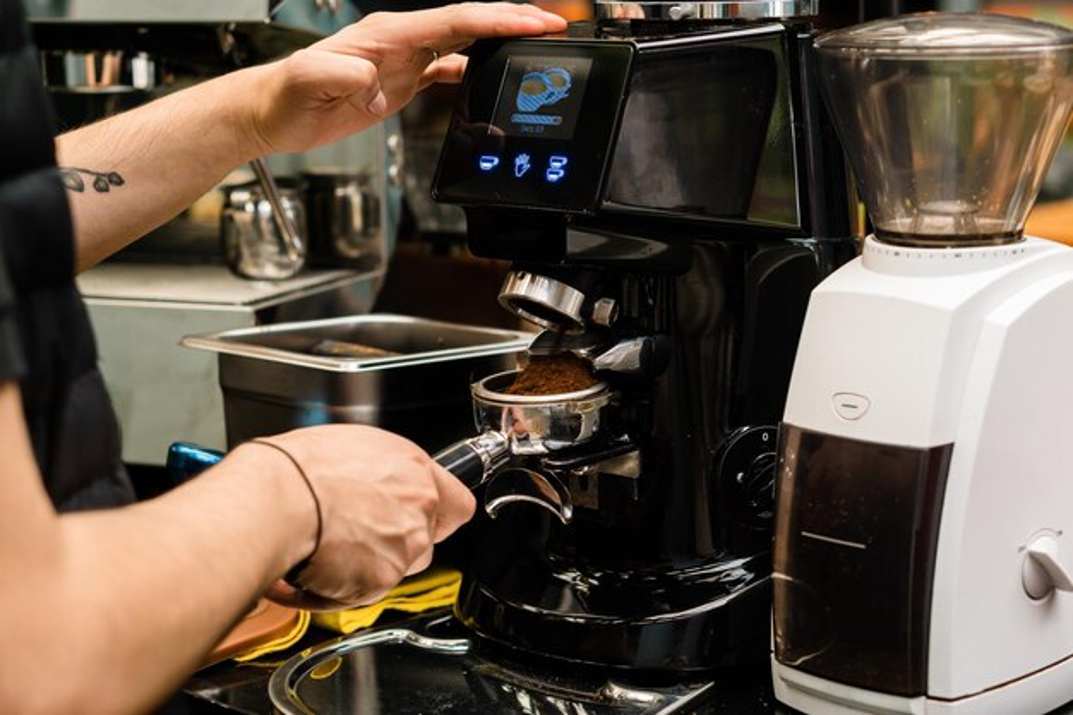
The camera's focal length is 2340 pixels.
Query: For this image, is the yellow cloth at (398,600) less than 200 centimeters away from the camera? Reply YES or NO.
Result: YES
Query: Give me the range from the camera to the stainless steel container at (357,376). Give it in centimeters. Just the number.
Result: 159.9
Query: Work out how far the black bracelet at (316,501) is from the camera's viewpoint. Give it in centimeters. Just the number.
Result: 121.9
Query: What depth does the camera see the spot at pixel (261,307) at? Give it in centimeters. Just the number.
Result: 190.9
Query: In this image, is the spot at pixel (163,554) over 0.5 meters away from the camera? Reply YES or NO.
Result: YES
